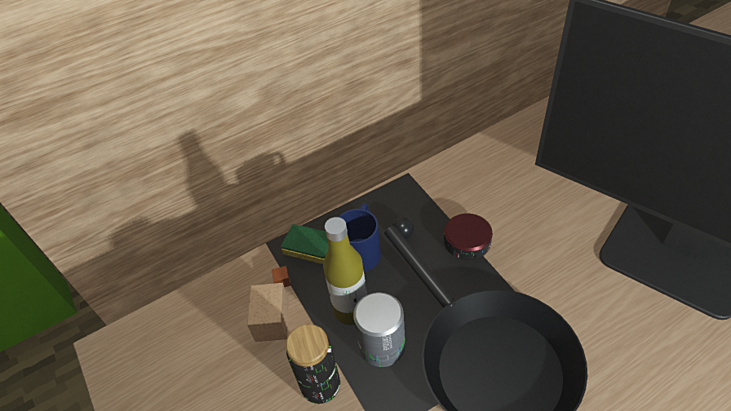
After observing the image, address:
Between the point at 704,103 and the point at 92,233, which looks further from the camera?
the point at 92,233

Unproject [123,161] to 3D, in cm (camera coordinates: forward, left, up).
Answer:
(112.6, 47.0, 8.5)

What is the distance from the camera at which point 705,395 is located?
84.8 cm

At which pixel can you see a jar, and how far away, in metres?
(313, 363), 0.780 metres

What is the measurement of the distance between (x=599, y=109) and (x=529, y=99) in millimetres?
888

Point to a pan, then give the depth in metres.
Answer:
[497, 349], 0.914 metres

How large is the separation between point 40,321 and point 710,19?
6.621 ft

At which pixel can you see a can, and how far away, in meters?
(380, 329), 0.835 meters

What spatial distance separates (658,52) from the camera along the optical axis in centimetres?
77.8

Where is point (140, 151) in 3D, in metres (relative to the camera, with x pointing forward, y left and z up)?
(1.132, 0.439, 0.106)

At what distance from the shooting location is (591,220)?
1.07 metres

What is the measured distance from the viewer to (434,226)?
42.70 inches

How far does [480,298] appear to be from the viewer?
3.080 ft

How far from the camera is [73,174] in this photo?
108.5cm

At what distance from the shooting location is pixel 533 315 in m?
0.93

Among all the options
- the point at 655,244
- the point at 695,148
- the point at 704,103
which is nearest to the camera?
the point at 704,103

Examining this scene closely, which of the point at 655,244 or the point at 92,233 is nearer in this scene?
the point at 655,244

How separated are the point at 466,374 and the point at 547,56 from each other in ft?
3.60

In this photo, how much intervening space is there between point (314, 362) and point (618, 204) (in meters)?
0.66

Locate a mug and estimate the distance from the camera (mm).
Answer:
[361, 231], 1056 mm

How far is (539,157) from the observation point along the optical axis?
1.04 meters
